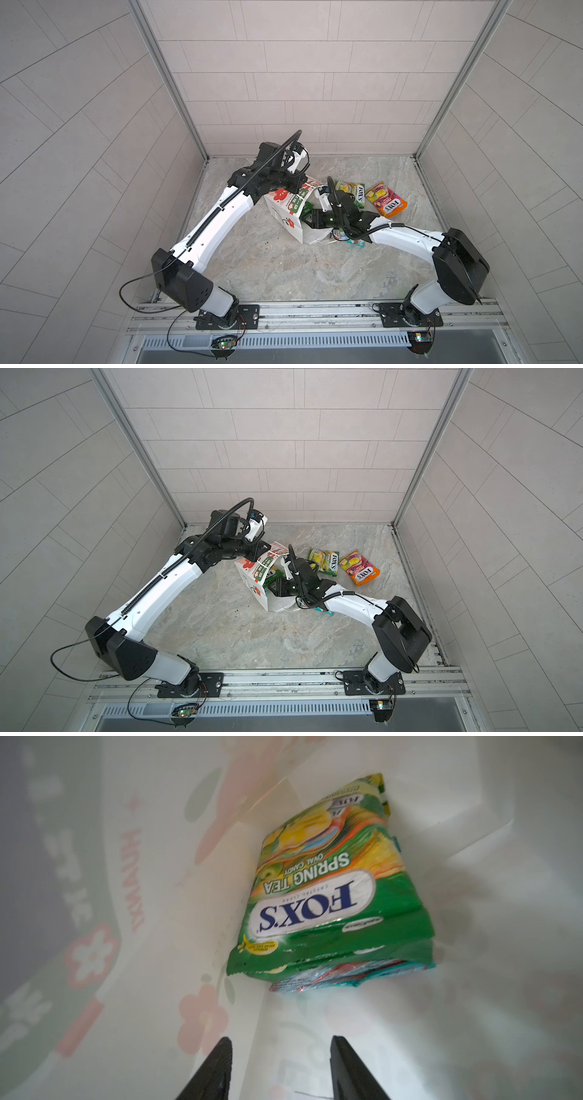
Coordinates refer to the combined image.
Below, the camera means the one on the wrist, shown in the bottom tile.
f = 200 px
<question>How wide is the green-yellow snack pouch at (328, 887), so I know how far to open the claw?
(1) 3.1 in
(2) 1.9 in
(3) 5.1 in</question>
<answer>3</answer>
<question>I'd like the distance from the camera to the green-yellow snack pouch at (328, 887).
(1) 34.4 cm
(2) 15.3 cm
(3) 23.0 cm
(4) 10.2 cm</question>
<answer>2</answer>
